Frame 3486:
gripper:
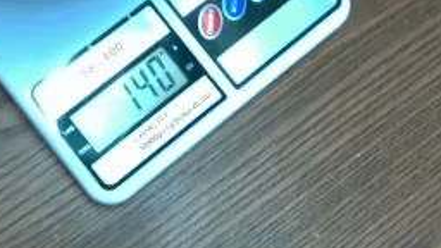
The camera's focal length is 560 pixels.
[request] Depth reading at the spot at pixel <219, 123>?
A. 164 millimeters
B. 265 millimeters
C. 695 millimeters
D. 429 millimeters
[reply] B
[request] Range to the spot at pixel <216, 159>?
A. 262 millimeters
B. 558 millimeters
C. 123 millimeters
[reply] A
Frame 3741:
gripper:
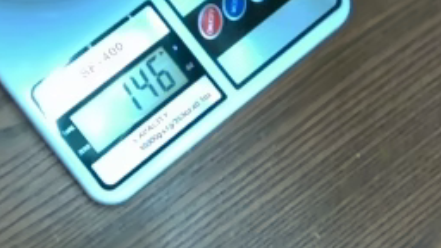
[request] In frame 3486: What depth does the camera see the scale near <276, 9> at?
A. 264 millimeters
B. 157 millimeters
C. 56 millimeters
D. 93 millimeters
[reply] A
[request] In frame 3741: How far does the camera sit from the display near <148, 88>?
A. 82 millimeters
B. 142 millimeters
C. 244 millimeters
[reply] C
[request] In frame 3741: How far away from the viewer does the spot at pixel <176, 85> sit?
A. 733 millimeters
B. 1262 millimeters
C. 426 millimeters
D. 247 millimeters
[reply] D
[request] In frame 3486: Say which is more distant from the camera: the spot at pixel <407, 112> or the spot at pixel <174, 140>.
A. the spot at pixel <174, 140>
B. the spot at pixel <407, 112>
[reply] B
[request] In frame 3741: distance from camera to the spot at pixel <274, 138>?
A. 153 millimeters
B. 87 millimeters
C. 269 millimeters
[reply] C
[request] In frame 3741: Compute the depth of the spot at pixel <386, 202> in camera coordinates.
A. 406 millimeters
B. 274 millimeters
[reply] B
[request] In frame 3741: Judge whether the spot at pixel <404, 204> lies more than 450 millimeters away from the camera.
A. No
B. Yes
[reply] A
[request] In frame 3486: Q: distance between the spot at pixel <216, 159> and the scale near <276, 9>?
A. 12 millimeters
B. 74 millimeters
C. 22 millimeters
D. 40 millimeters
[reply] B
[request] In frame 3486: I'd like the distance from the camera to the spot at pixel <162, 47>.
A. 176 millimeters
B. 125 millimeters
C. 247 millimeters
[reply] C
